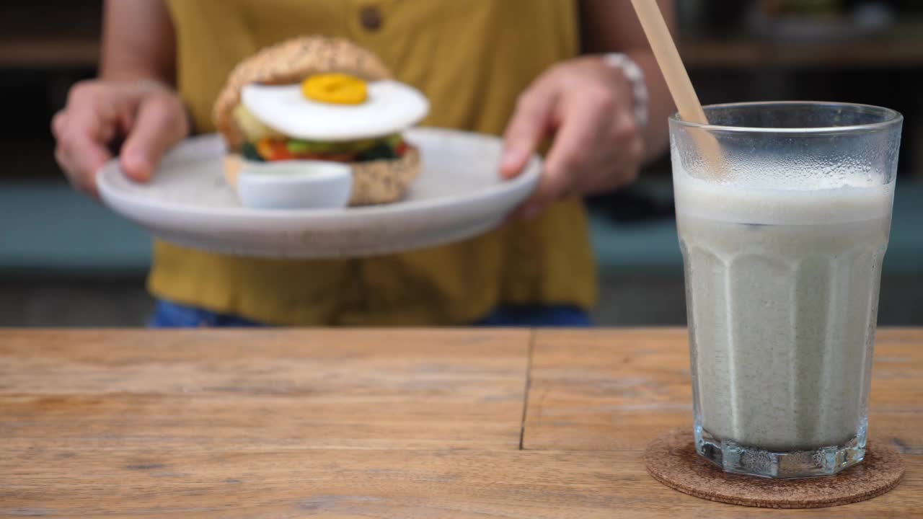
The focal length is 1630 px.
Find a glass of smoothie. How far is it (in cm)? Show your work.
Location: (784, 277)
Edges: (778, 476), (789, 102)
Apparent size = √((789 - 778)² + (476 - 102)²) = 374 px
True size ≈ 14.4 cm
Depth = focal length × true size / apparent size = 1630 × 14.4 / 374 = 62.8 cm
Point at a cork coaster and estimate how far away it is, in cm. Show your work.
Location: (768, 491)
Edges: (648, 469), (895, 486)
Apparent size = √((895 - 648)² + (486 - 469)²) = 248 px
True size ≈ 9.5 cm
Depth = focal length × true size / apparent size = 1630 × 9.5 / 248 = 62.4 cm
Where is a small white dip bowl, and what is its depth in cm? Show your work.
Location: (294, 184)
Edges: (237, 184), (352, 184)
Apparent size = 352 - 237 = 115 px
True size ≈ 6.3 cm
Depth = focal length × true size / apparent size = 1630 × 6.3 / 115 = 89.3 cm
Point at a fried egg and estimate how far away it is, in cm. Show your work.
Location: (337, 117)
Edges: (244, 106), (427, 112)
Apparent size = √((427 - 244)² + (112 - 106)²) = 183 px
True size ≈ 10.6 cm
Depth = focal length × true size / apparent size = 1630 × 10.6 / 183 = 94.4 cm
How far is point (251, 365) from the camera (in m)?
0.746
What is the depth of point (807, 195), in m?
0.614
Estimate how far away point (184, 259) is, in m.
1.030
